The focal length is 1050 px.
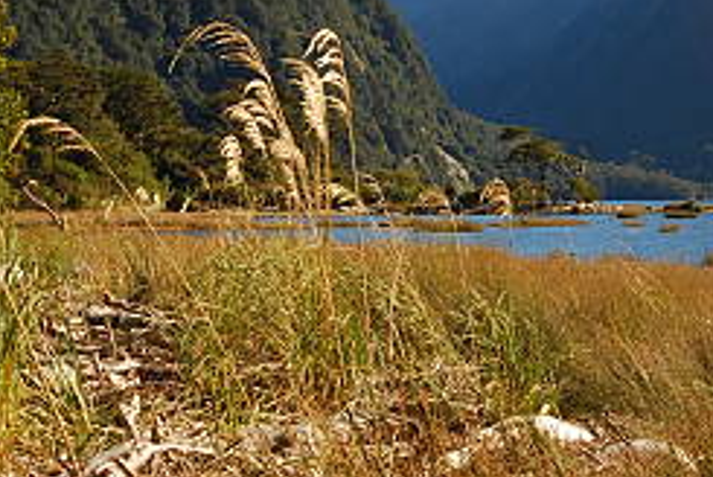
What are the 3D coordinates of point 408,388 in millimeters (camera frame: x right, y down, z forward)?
(334, 893, 6466)

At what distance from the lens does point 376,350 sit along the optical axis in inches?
257

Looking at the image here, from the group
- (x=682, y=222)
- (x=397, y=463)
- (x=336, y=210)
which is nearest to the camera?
(x=397, y=463)

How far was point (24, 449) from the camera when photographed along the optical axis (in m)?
5.19

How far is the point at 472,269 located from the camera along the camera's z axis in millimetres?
11636

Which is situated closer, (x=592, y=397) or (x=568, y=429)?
(x=568, y=429)

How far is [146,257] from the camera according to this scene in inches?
453

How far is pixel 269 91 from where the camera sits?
17.9 feet

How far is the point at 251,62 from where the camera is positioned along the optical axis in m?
5.49

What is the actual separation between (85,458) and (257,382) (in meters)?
1.69

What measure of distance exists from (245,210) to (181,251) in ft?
5.76

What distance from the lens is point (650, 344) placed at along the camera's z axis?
7967 millimetres

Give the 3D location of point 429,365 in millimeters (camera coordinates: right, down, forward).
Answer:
(450, 746, 6371)

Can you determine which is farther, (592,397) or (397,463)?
(592,397)

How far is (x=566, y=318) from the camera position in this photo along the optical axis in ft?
30.4

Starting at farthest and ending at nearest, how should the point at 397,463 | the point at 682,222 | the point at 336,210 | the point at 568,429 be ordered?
the point at 682,222 > the point at 336,210 > the point at 568,429 > the point at 397,463

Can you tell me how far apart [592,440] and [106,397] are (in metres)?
2.67

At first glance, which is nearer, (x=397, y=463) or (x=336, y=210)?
(x=397, y=463)

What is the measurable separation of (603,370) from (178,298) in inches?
131

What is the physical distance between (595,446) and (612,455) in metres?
0.31

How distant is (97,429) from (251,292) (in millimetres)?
2114

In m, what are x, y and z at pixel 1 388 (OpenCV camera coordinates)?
(-1.59, 0.67, 5.13)

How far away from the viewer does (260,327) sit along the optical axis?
676 centimetres
